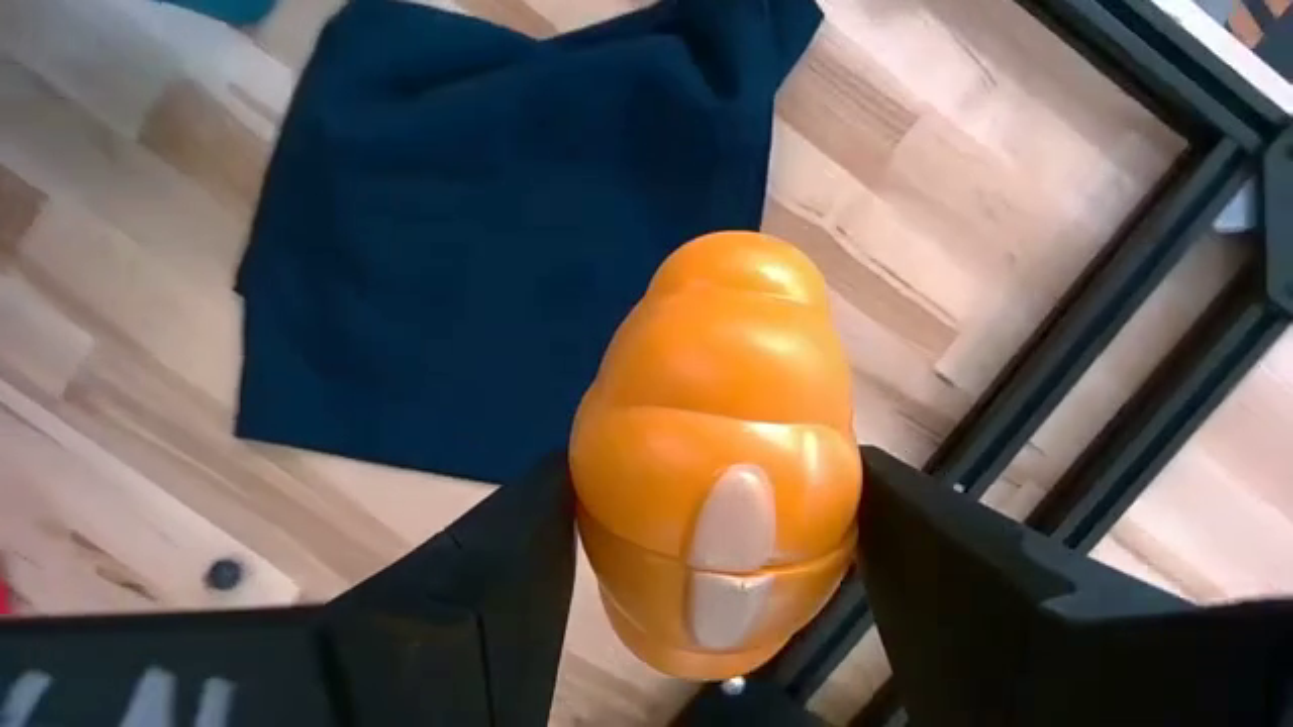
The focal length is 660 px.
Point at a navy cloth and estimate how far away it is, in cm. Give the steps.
Pixel: (506, 162)
Endpoints: (468, 478), (548, 39)
Span in pixels = √((548 − 468)² + (478 − 39)²) = 446 px
Physical span ≈ 19.4 cm
Distance = focal length × physical span / span in pixels = 660 × 19.4 / 446 = 28.7 cm
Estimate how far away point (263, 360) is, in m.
0.299
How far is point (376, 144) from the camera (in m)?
0.257
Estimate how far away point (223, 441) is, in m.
0.309
